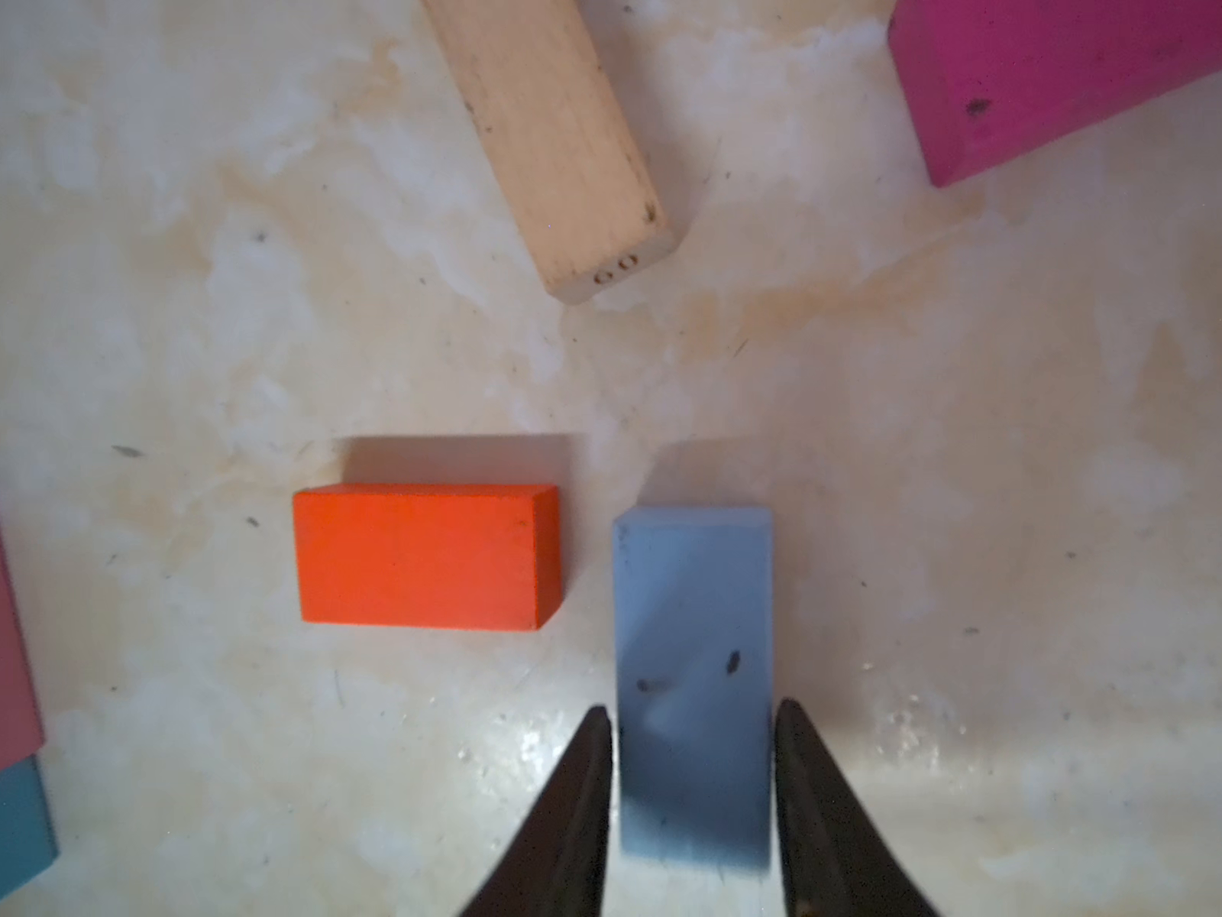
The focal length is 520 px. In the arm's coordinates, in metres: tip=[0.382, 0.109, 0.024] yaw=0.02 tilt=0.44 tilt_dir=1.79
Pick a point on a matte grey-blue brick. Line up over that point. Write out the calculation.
Matte grey-blue brick: at (693, 602)
Going straight down, the gripper lands at: (686, 744)
Offset right in the image: about 0.002 m
Offset up in the image: about 0.026 m
Image right, in the arm's axes = (cos(yaw), sin(yaw)) = (cos(0.02), sin(0.02)) = (1.000, 0.020)
Image up, in the arm's axes = (-sin(yaw), cos(yaw)) = (-0.020, 1.000)
Move = offset right * image right + offset up * image up = 0.002 * (1.000, 0.020) + 0.026 * (-0.020, 1.000) = (0.001, 0.026) m
Goal = tip + move = (0.382, 0.109) + (0.001, 0.026) = (0.383, 0.135) m
Length of the move = sqrt(0.001^2 + 0.026^2) = 0.026 m
Lined up to begin with (within 0.02 m)? 0.026 >= 0.02, so no
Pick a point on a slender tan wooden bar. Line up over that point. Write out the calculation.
Slender tan wooden bar: at (557, 144)
Going straight down, the gripper lands at: (686, 744)
Offset right in the image: about -0.023 m
Offset up in the image: about 0.099 m
Image right, in the arm's axes = (cos(yaw), sin(yaw)) = (cos(0.02), sin(0.02)) = (1.000, 0.020)
Image up, in the arm's axes = (-sin(yaw), cos(yaw)) = (-0.020, 1.000)
Move = offset right * image right + offset up * image up = -0.023 * (1.000, 0.020) + 0.099 * (-0.020, 1.000) = (-0.025, 0.099) m
Goal = tip + move = (0.382, 0.109) + (-0.025, 0.099) = (0.357, 0.208) m
Length of the move = sqrt((-0.025)^2 + 0.099^2) = 0.102 m
Lined up to begin with (within 0.02 m)? 0.102 >= 0.02, so no
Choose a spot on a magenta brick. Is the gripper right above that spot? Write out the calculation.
Magenta brick: at (1055, 79)
Going straight down, the gripper lands at: (686, 744)
Offset right in the image: about 0.056 m
Offset up in the image: about 0.105 m
Image right, in the arm's axes = (cos(yaw), sin(yaw)) = (cos(0.02), sin(0.02)) = (1.000, 0.020)
Image up, in the arm's axes = (-sin(yaw), cos(yaw)) = (-0.020, 1.000)
Move = offset right * image right + offset up * image up = 0.056 * (1.000, 0.020) + 0.105 * (-0.020, 1.000) = (0.054, 0.106) m
Goal = tip + move = (0.382, 0.109) + (0.054, 0.106) = (0.436, 0.215) m
Length of the move = sqrt(0.054^2 + 0.106^2) = 0.119 m
Lined up (within 0.02 m)? 0.119 >= 0.02, so no
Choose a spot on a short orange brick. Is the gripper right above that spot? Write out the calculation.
Short orange brick: at (426, 555)
Going straight down, the gripper lands at: (686, 744)
Offset right in the image: about -0.051 m
Offset up in the image: about 0.031 m
Image right, in the arm's axes = (cos(yaw), sin(yaw)) = (cos(0.02), sin(0.02)) = (1.000, 0.020)
Image up, in the arm's axes = (-sin(yaw), cos(yaw)) = (-0.020, 1.000)
Move = offset right * image right + offset up * image up = -0.051 * (1.000, 0.020) + 0.031 * (-0.020, 1.000) = (-0.052, 0.030) m
Goal = tip + move = (0.382, 0.109) + (-0.052, 0.030) = (0.330, 0.139) m
Length of the move = sqrt((-0.052)^2 + 0.030^2) = 0.060 m
Lined up (within 0.02 m)? 0.060 >= 0.02, so no
